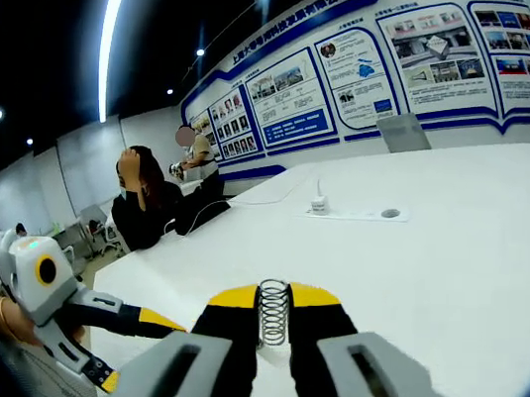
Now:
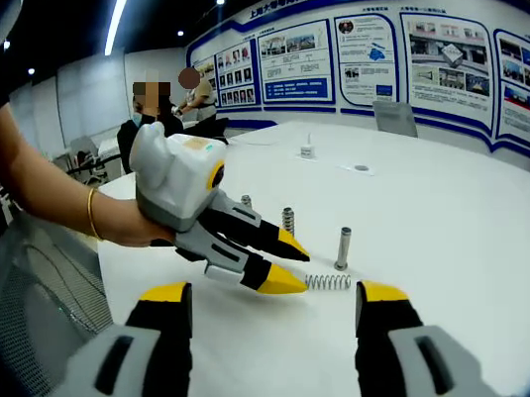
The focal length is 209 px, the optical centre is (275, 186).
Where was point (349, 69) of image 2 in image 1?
[342, 94]
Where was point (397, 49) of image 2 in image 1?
[384, 59]
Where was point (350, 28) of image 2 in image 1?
[332, 50]
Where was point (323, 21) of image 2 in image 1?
[304, 50]
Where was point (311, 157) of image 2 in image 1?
[327, 213]
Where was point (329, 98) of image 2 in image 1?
[330, 129]
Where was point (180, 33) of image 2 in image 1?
[170, 91]
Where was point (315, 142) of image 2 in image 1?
[327, 189]
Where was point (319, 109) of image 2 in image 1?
[323, 142]
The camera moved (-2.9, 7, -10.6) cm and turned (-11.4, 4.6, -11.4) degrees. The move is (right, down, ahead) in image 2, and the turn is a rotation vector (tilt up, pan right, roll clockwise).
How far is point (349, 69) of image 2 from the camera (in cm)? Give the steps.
Match in image 1: (342, 94)
Lens distortion: too large to triangulate
Depth: about 192.5 cm
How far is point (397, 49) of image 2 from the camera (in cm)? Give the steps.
Match in image 1: (384, 59)
Lens distortion: too large to triangulate
Depth: about 145.5 cm
